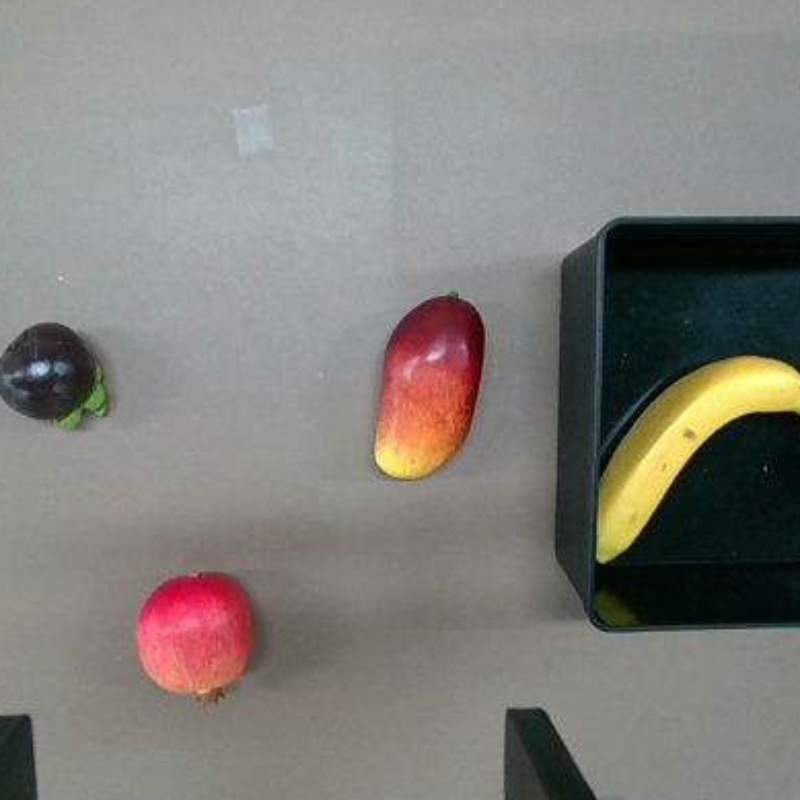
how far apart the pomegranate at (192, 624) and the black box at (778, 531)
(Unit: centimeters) 41.6 cm.
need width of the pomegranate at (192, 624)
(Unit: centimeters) 7.4 cm.
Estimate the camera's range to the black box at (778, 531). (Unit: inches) 22.3 in.
